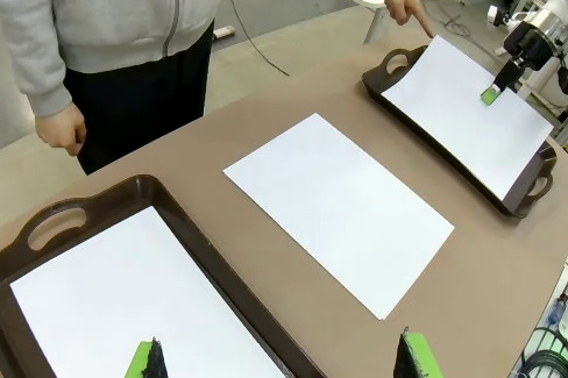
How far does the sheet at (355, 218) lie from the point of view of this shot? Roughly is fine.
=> 59 cm
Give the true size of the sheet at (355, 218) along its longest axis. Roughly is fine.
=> 30 cm
